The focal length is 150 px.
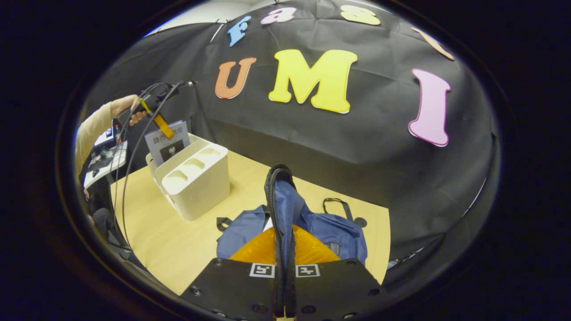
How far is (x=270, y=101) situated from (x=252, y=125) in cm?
17.7

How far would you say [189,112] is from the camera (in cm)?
97.5

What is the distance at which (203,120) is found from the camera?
37.76 inches

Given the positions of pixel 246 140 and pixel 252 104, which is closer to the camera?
pixel 252 104

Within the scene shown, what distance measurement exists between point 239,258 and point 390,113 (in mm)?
573

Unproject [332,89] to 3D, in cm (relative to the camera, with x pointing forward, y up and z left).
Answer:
(46.3, 32.6, -17.8)

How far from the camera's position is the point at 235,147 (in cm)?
84.3

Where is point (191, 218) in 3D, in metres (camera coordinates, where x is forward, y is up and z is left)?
(0.356, -0.201, 0.310)

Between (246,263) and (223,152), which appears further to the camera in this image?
(223,152)

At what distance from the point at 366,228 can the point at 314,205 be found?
230 millimetres

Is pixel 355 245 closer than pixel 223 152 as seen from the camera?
Yes

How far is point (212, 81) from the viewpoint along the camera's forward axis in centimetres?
76.5

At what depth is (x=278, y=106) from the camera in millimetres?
607

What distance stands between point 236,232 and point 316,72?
2.296 ft

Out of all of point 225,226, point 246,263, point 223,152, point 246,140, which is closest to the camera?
point 246,263

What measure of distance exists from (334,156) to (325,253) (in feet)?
1.653

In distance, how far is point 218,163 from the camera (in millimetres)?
408

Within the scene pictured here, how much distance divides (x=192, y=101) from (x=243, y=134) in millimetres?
752

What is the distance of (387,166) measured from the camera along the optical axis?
442mm

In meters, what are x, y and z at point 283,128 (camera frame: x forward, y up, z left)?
(0.632, 0.184, 0.016)

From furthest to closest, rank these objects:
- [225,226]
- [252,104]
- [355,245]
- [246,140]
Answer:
[246,140] → [252,104] → [225,226] → [355,245]

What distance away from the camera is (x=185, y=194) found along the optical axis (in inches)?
12.31

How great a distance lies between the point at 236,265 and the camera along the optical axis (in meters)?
0.061
